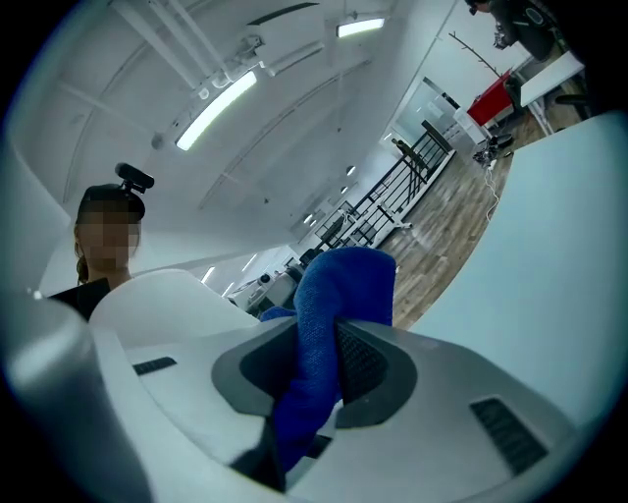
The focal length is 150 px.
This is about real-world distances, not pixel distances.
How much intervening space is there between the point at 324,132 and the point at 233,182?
10.421 feet

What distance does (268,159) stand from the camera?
331.7cm

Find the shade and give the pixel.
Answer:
(147, 294)

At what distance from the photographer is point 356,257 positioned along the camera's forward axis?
0.380 feet

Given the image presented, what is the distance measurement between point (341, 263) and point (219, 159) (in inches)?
129.15

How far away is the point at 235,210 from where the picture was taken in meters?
3.854

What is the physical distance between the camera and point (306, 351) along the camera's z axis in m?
0.089

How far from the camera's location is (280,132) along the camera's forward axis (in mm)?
2853

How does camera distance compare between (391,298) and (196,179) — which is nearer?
(391,298)

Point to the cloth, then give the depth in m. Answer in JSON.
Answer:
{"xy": [338, 294], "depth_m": 0.104}

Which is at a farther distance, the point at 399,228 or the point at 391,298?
the point at 399,228

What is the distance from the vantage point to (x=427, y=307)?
107.4 centimetres

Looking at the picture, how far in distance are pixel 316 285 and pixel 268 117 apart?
3521mm

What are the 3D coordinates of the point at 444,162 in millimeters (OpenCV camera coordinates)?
(3485, -2287, 2981)

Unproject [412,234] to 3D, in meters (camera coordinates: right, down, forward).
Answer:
(1.697, -0.211, 2.349)

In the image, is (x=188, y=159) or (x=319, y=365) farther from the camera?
(x=188, y=159)

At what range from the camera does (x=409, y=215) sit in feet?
9.854

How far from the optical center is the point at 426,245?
178.5 centimetres

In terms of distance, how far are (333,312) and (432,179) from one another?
4571 millimetres
